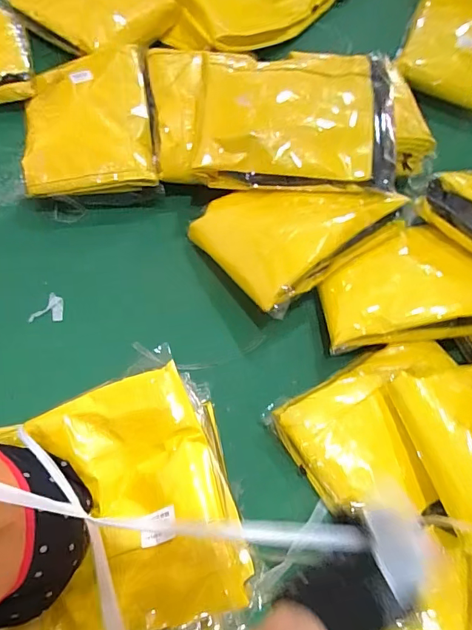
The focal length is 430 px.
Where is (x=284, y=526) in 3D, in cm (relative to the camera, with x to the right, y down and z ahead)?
(4.1, 17.9, 35.4)

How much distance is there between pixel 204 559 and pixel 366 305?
48.4 cm

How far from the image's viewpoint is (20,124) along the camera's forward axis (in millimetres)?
904

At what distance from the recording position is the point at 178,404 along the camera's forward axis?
1.446 ft

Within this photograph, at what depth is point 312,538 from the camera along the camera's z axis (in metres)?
0.344

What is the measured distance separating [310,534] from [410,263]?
54.3 centimetres

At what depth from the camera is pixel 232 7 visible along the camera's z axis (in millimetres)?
1119

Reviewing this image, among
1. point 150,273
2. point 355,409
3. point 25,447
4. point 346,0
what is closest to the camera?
point 25,447

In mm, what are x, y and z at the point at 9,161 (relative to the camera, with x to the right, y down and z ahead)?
(-450, -301, 871)

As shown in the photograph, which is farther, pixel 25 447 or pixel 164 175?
pixel 164 175

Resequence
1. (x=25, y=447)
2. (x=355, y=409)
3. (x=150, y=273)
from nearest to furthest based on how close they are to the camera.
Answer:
(x=25, y=447), (x=355, y=409), (x=150, y=273)

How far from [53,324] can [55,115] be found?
0.408m

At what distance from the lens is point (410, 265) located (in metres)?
0.758

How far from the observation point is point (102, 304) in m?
0.765

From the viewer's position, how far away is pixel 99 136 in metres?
0.791

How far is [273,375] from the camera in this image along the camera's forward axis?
0.739 metres

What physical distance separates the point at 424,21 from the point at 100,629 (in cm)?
128.8

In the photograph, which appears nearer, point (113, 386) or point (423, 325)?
point (113, 386)

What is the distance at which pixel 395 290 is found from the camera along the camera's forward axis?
718mm

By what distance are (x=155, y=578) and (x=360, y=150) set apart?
0.711 m

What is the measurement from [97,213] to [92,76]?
0.849 ft

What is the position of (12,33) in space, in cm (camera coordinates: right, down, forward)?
(-45.2, -56.3, 91.1)

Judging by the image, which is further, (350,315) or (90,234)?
(90,234)
